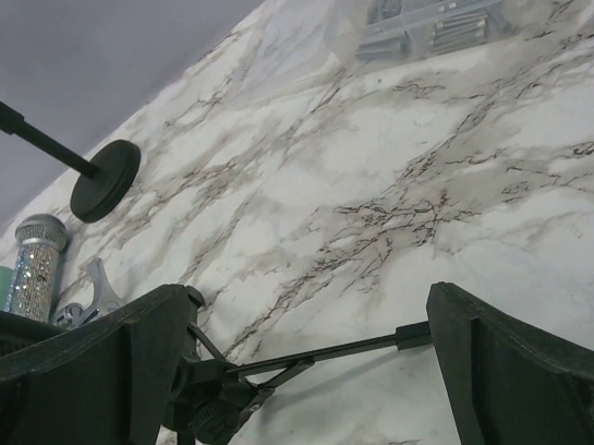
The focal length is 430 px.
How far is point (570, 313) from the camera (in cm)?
19.0
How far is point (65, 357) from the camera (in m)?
0.084
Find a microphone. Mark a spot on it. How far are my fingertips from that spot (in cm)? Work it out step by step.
Where the fingertips would meet: at (306, 295), depth ≈ 14.9 cm
Microphone: at (41, 233), depth ≈ 46.8 cm
Ahead = object depth − fingertip depth = 46.8 − 14.9 = 31.9 cm
Right of the fingertips ≈ -30.6 cm
Down from the fingertips ≈ -2.5 cm
Straight-line distance = √(ahead² + right² + down²) = √(31.9² + (-30.6)² + (-2.5)²) = 44.3 cm
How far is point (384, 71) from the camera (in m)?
0.331
